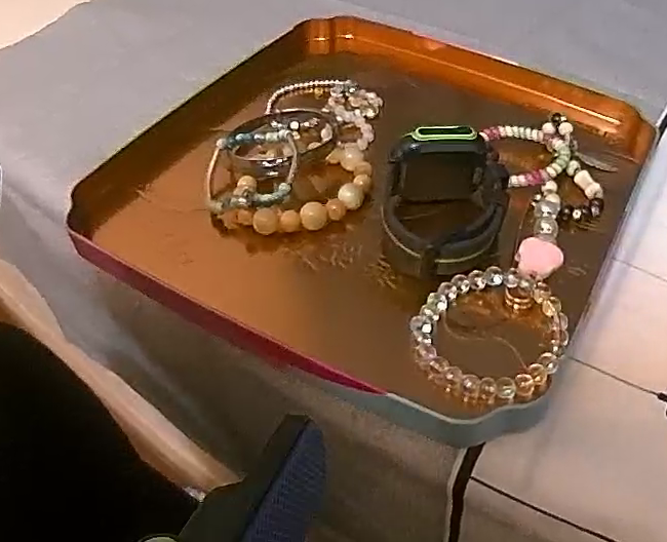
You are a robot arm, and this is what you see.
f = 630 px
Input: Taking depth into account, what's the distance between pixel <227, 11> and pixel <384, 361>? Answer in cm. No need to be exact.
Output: approx. 37 cm
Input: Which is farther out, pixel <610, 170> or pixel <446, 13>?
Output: pixel <446, 13>
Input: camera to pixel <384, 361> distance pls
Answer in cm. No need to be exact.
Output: approx. 25 cm
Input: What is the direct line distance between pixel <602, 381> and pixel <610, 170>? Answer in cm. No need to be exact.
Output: approx. 15 cm
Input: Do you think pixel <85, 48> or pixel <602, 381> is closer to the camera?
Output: pixel <602, 381>
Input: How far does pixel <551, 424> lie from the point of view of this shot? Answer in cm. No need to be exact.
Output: approx. 22 cm
